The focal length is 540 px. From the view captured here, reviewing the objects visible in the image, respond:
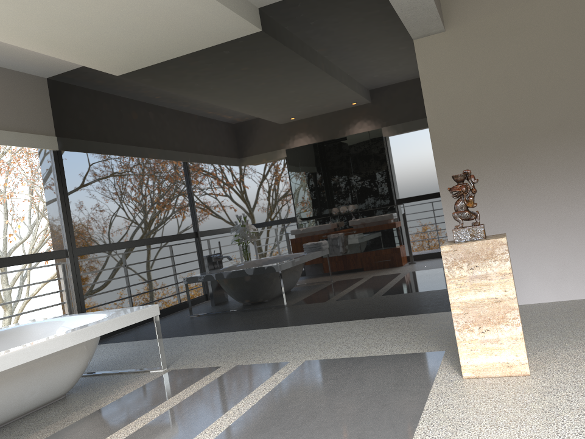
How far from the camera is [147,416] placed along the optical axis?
3.10m

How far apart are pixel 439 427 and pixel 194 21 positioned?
12.3 feet

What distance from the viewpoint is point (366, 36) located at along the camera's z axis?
4.68m

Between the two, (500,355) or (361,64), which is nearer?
(500,355)

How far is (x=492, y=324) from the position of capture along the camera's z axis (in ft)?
8.97

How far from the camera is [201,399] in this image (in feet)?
10.7

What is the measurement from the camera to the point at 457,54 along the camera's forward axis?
4410 mm

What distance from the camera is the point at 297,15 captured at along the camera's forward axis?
16.1 feet

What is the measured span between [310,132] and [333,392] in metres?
2.62

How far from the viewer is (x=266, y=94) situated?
505 cm

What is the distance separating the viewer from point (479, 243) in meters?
2.74

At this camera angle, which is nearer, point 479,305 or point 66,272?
point 479,305

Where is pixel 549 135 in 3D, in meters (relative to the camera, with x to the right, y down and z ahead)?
(2.02, -0.66, 4.19)

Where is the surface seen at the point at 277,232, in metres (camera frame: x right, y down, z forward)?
(-0.14, 0.13, 5.09)

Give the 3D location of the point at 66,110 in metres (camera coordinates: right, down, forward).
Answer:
(-2.48, -1.20, 5.94)

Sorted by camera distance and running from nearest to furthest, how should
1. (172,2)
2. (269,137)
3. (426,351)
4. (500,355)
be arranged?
(500,355) → (426,351) → (172,2) → (269,137)

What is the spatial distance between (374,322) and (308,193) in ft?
4.24

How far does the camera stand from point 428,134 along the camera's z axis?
4.53 m

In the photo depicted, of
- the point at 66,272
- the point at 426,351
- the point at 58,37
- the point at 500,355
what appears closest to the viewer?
the point at 500,355

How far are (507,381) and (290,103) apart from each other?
10.4 feet

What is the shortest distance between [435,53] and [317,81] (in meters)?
1.06

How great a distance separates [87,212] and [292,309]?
255cm

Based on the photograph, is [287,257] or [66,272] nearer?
[287,257]
